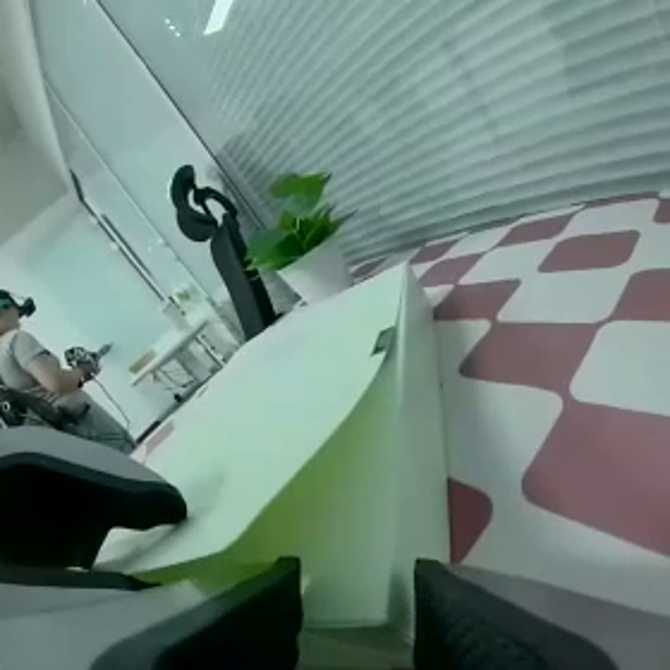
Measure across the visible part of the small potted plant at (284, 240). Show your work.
Actual size: about 12.9 cm
Edge pixels: (250, 243), (334, 236)
Size in the image = sqrt((334 - 250)^2 + (243 - 236)^2) = 84 px
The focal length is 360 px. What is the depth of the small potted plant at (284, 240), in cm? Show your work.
Depth = focal length * actual size / size in the image = 360 * 12.9 / 84 = 55.3 cm
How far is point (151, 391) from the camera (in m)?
3.522
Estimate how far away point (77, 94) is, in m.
1.124
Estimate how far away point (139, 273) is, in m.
3.256
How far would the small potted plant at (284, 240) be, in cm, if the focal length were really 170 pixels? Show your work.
Depth = focal length * actual size / size in the image = 170 * 12.9 / 84 = 26.1 cm
